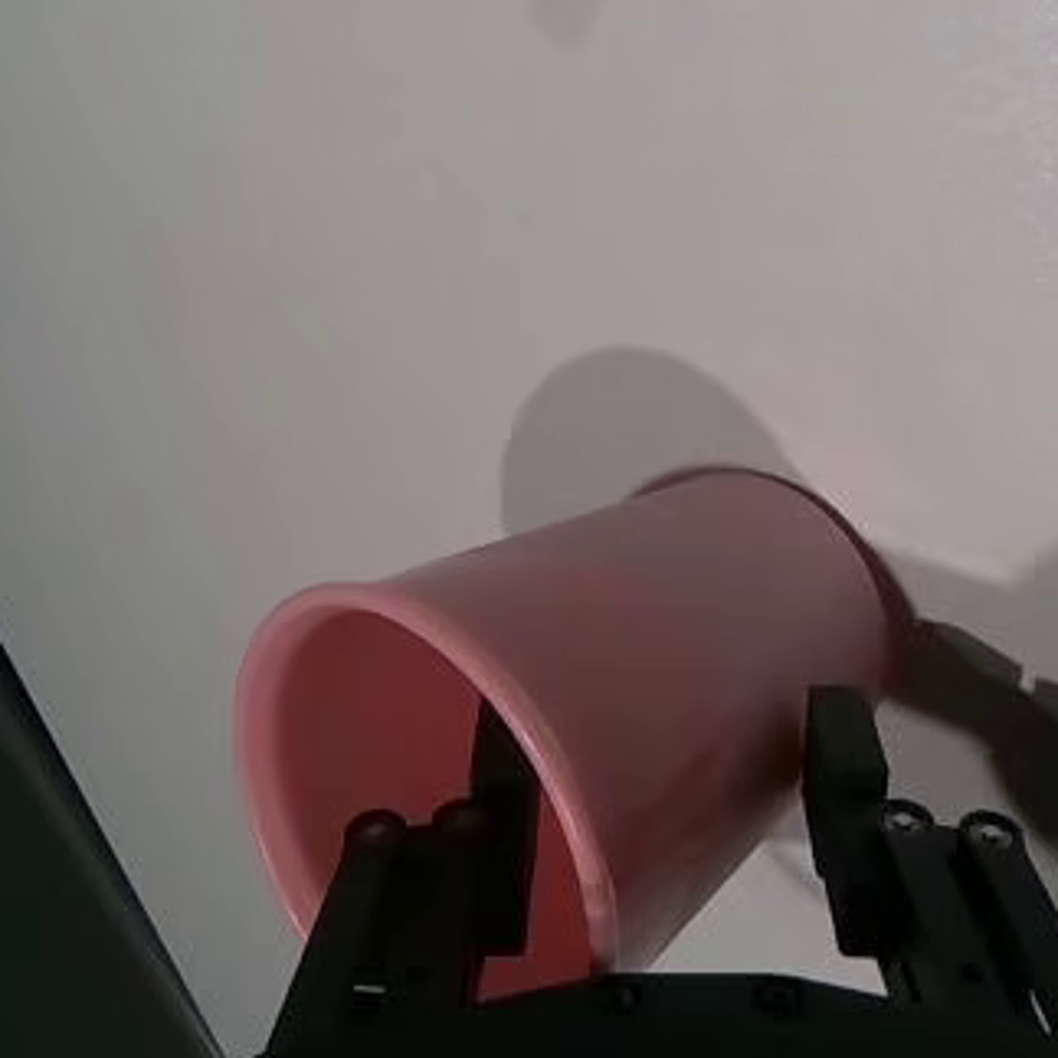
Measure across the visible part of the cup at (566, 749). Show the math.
Real span: about 10.3 cm
Endpoints: (259, 846), (896, 646)
Apparent span = sqrt((896 - 259)^2 + (846 - 646)^2) = 668 px
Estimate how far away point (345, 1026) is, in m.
0.113
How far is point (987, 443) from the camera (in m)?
0.194
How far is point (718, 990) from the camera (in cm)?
10.9
